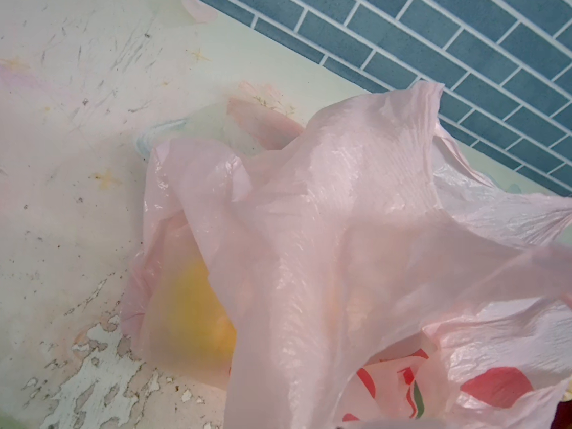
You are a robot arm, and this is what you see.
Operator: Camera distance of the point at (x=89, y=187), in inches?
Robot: 11.3in
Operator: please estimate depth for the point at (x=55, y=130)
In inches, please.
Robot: 11.8in
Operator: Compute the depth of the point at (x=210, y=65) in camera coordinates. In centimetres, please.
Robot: 45.0cm
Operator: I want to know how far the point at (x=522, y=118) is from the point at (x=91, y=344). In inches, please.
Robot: 30.1in
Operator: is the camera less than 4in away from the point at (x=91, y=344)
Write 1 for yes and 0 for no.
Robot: 0
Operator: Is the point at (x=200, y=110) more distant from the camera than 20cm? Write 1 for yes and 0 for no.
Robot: 1
